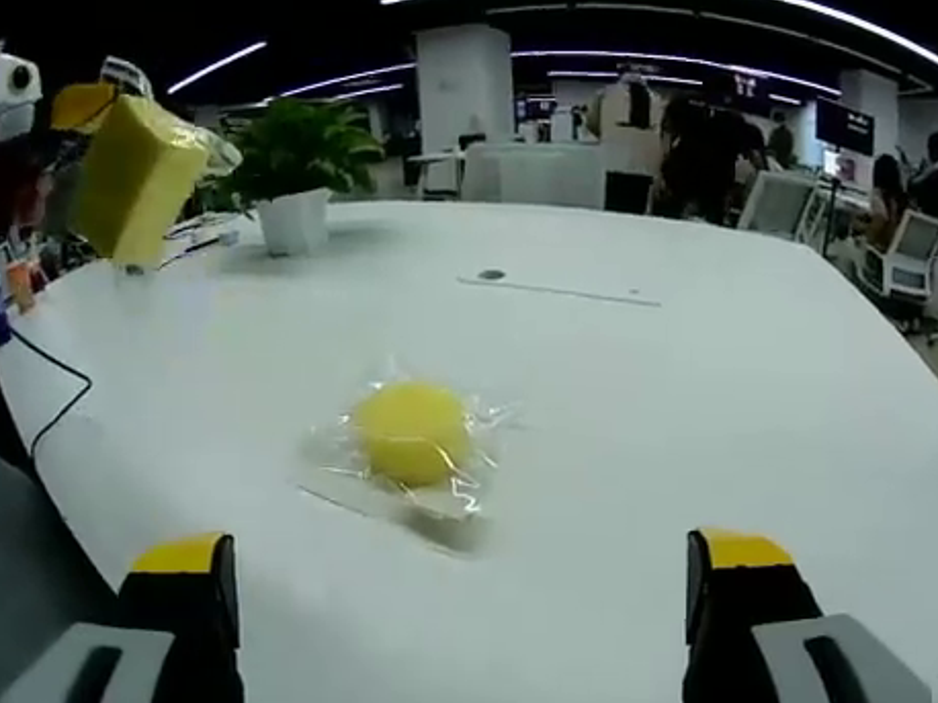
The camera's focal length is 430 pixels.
(1) Numbering the items starting from the image's right edge, which gets number 1, the pale yellow silicone block at column 144, row 160 or the round yellow silicone block at column 408, row 423?
Solution: the round yellow silicone block
(2) Suppose the round yellow silicone block at column 408, row 423 gets packed so it sits right over the pale yellow silicone block at column 144, row 160. In the photo, does the round yellow silicone block at column 408, row 423 move right or left?
Solution: left
(3) If the centre marker had to be moved to sit on the potted plant, should the marker go left or right?
Solution: left
(4) Suppose the arm on whichever side of the frame is closer handles the potted plant. Is that the left-side arm?
Solution: yes
(5) Scanning the photo bottom row first and moving up, which gets encountered later, the pale yellow silicone block at column 144, row 160 or the round yellow silicone block at column 408, row 423?
Solution: the pale yellow silicone block
